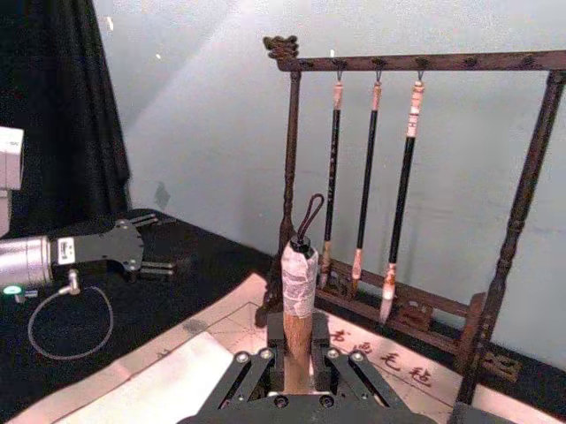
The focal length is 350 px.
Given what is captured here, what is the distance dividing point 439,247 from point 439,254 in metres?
0.01

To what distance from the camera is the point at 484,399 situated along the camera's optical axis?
373 mm

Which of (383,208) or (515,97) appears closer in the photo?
(515,97)

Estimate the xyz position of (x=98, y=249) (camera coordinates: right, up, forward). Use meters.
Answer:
(-0.210, -0.043, 0.398)

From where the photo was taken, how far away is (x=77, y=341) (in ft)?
1.50

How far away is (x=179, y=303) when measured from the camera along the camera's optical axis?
0.54 metres

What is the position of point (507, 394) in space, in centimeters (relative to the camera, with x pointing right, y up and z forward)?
(25.1, -20.2, 38.2)

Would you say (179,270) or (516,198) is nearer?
(516,198)

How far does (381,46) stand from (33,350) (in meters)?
0.60

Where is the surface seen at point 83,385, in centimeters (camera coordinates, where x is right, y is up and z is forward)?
(-22.3, -19.6, 39.0)

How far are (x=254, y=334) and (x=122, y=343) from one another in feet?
0.57

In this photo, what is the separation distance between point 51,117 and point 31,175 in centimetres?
15.6

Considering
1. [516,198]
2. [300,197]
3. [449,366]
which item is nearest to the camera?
[516,198]

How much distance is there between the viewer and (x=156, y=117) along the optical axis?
2.678 feet

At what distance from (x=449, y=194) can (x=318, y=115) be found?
0.23m

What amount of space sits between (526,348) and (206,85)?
0.67 metres

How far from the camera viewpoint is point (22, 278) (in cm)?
35.9

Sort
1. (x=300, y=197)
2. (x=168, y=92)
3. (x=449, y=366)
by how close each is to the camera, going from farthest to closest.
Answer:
1. (x=168, y=92)
2. (x=300, y=197)
3. (x=449, y=366)

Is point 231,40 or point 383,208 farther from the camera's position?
point 231,40

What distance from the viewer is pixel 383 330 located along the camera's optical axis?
1.550 feet

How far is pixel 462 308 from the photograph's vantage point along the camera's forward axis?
35.4cm

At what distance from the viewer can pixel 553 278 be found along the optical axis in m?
0.40

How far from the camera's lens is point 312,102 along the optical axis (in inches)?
21.44
